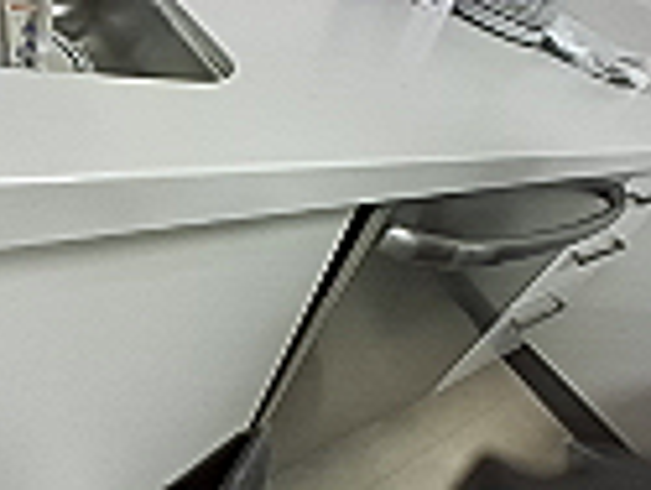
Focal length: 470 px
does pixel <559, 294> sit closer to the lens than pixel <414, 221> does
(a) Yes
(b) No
b
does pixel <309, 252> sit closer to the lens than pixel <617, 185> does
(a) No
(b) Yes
b
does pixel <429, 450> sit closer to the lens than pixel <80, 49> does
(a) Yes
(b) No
b
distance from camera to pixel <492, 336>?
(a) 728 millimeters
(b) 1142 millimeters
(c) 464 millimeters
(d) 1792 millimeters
b
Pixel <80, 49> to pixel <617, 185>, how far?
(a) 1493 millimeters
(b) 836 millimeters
b
